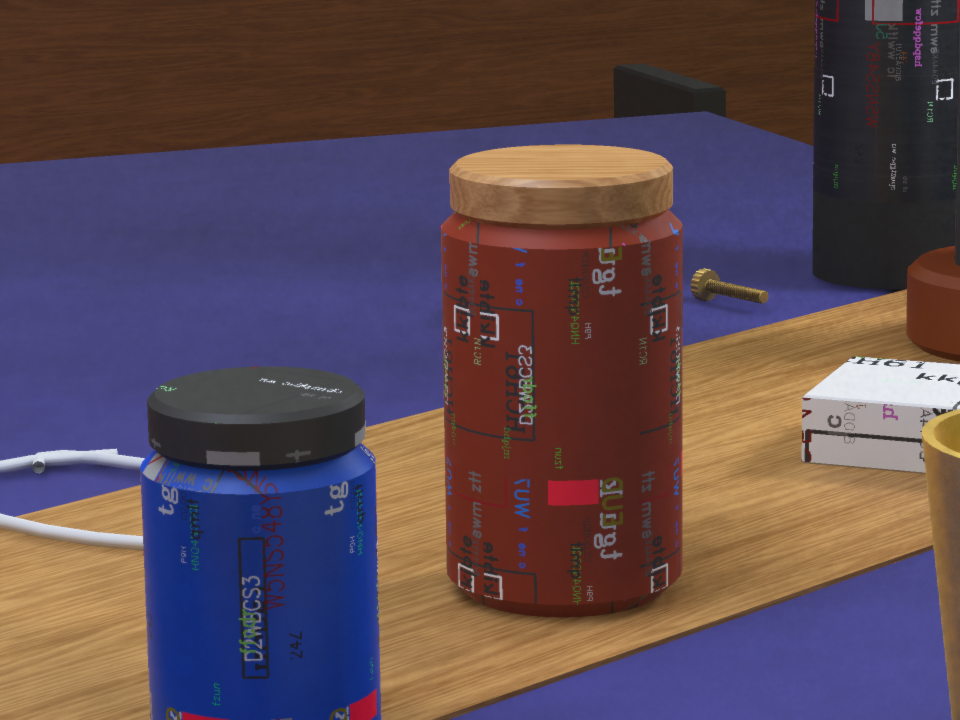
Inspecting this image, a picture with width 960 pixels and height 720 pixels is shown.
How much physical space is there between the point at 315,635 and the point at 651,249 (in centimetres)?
18.7

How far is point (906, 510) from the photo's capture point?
1074mm

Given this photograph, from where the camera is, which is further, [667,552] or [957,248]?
[957,248]

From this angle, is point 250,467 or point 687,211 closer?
point 250,467

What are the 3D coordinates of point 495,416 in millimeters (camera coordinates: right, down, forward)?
(5, 17, 950)

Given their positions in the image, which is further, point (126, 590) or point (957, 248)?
point (957, 248)

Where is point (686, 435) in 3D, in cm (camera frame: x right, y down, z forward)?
(7.8, 2.8, 117.7)

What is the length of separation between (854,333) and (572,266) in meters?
0.428

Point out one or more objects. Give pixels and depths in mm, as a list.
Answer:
- jar (260,548): 810 mm

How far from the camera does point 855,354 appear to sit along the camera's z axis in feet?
4.271

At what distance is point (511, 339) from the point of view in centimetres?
94.2

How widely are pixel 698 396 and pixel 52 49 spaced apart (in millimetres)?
3595

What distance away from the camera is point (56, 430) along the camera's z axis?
1.204 metres

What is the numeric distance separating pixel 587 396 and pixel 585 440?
0.54 inches

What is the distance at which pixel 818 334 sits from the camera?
133.9 cm

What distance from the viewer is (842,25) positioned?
141.0 centimetres

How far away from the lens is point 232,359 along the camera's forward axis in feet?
4.319

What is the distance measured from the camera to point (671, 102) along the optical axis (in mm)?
3708
